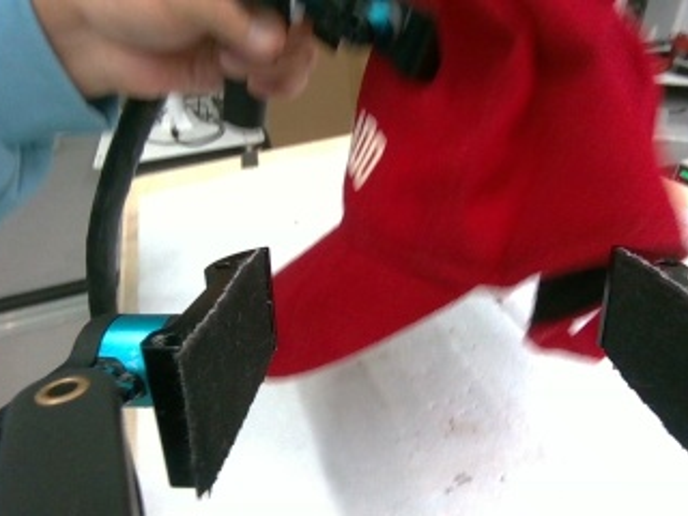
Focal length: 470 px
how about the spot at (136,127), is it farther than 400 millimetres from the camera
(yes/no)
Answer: No
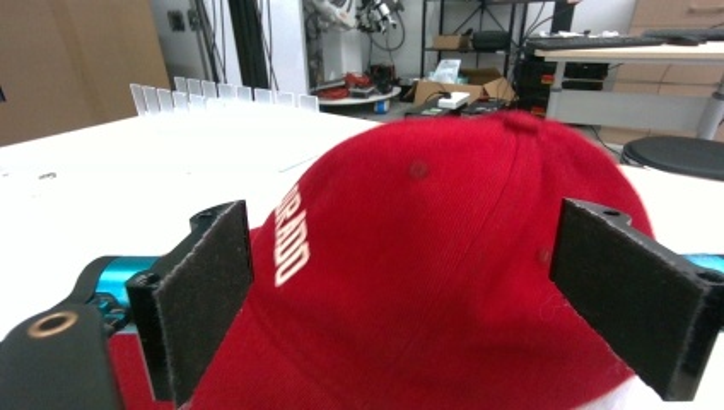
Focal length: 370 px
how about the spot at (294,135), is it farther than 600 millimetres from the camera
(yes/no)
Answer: No
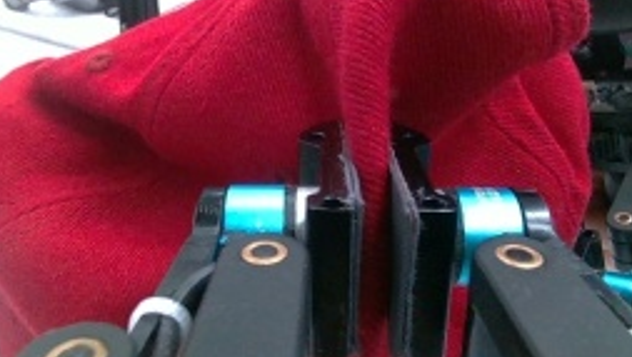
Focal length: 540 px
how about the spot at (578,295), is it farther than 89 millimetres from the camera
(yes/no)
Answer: No
